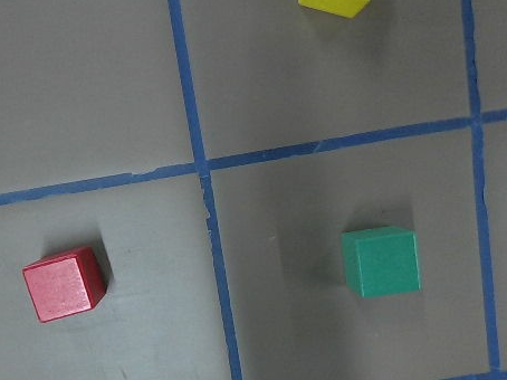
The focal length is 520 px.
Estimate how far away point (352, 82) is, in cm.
44.6
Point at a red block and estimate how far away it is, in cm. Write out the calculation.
Location: (66, 284)
Edge pixels: (30, 294), (101, 273)
Apparent size = √((101 − 30)² + (294 − 273)²) = 74 px
Physical size ≈ 6.5 cm
Distance from the camera = focal length × physical size / apparent size = 520 × 6.5 / 74 = 45.7 cm
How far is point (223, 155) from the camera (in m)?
0.46
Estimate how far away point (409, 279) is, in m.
0.42
